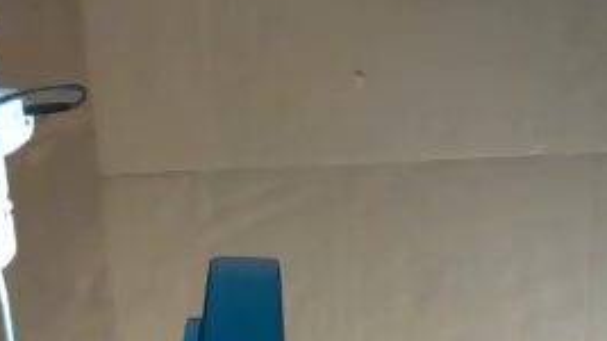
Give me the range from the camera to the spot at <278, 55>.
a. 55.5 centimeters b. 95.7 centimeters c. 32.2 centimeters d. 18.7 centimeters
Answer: b
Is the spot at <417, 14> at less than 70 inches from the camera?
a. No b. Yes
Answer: b
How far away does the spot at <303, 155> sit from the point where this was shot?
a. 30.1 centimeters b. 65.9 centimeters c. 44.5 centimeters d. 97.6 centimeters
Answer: d
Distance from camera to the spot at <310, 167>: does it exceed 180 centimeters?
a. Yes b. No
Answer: b
